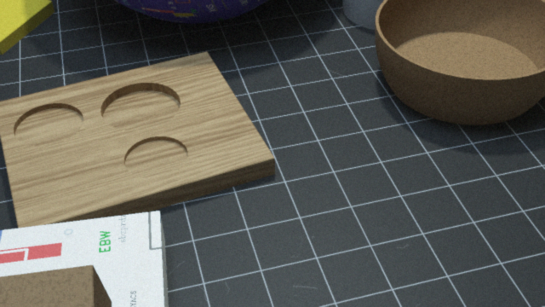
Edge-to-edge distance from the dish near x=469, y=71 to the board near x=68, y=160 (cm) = 10
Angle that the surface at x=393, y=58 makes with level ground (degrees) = 88
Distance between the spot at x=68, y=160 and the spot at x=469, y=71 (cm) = 27
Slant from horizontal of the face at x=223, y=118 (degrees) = 0
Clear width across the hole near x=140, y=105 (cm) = 5
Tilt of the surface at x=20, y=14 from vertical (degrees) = 90
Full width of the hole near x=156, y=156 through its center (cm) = 4
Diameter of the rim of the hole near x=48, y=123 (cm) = 4
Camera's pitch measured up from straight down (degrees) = 49
